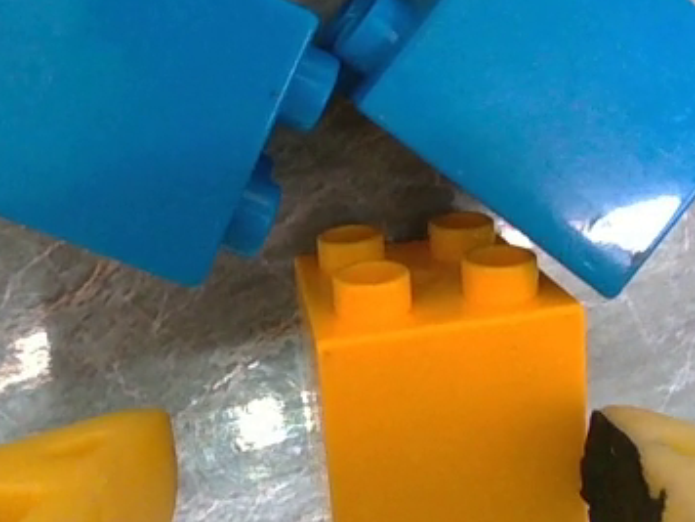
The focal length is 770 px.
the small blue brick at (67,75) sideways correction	left by 3 centimetres
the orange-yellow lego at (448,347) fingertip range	2 centimetres
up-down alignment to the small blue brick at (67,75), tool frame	up by 5 centimetres
